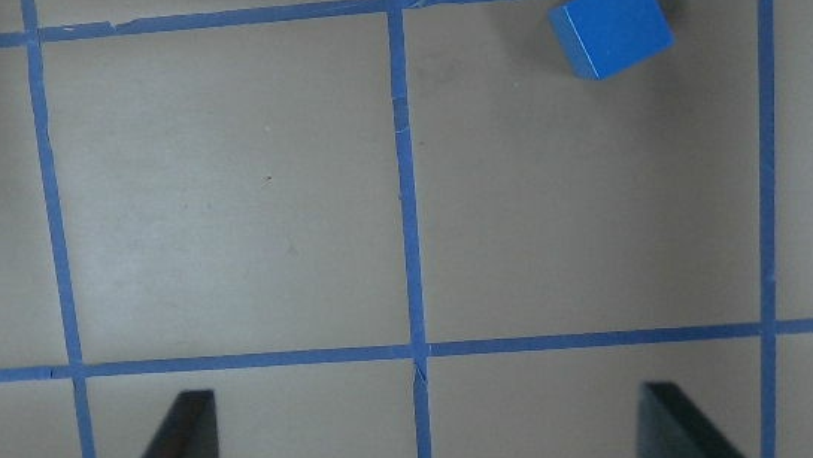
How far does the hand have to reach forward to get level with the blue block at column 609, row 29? 9.9 in
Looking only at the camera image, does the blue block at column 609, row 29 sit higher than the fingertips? Yes
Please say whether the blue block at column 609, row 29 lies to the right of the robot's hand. Yes
